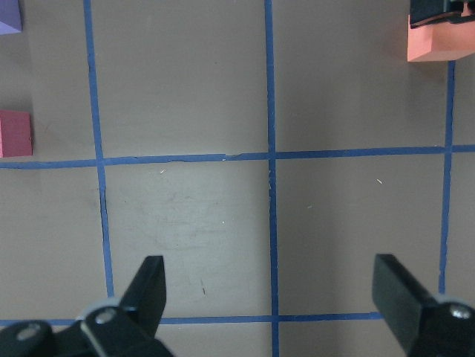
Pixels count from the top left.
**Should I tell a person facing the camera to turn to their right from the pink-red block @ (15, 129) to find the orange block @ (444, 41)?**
no

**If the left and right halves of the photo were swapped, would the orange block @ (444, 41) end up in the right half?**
no

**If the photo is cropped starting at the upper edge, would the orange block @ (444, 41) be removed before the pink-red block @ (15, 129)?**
yes

